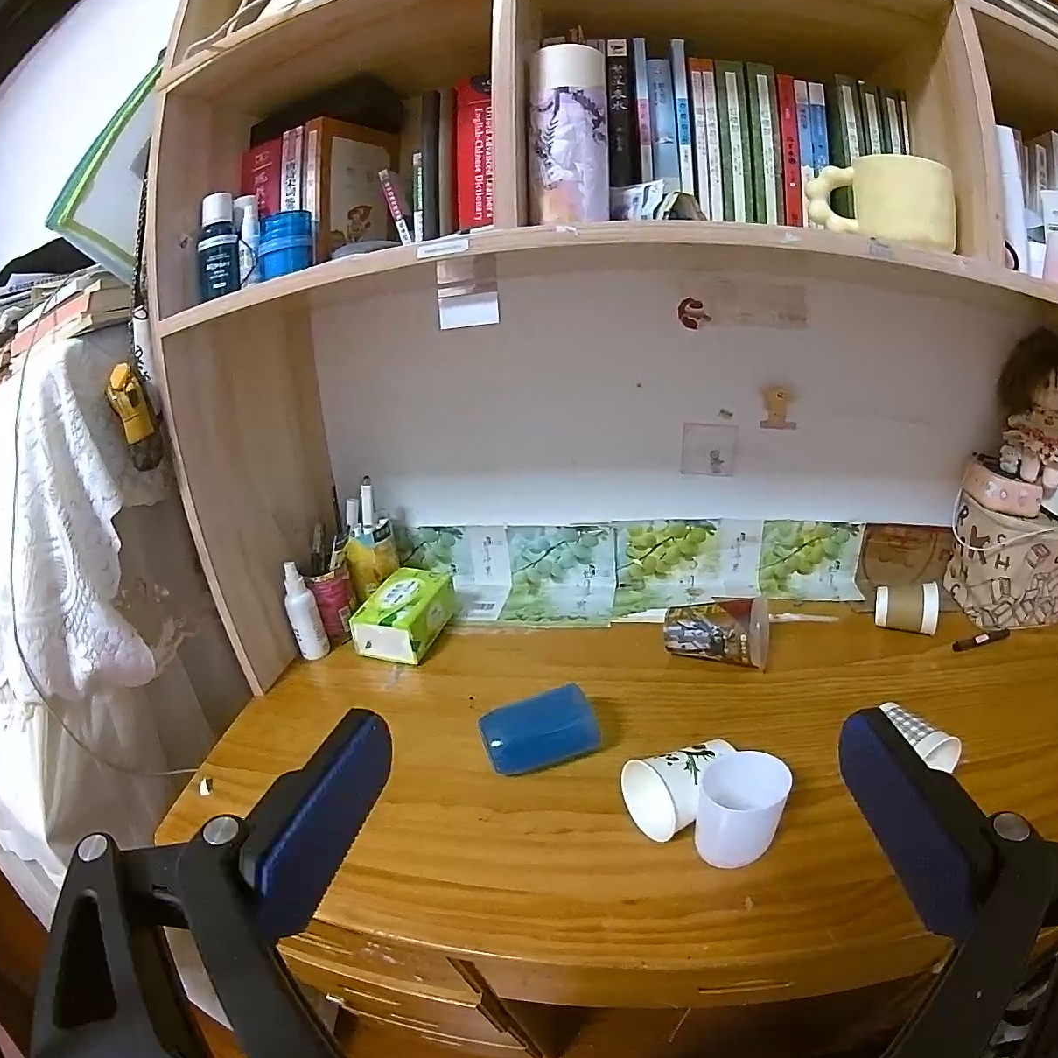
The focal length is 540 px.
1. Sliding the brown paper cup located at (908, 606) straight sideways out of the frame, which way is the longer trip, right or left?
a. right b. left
b
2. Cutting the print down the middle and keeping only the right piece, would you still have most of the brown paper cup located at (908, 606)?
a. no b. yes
b
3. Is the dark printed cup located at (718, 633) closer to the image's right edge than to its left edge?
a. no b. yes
b
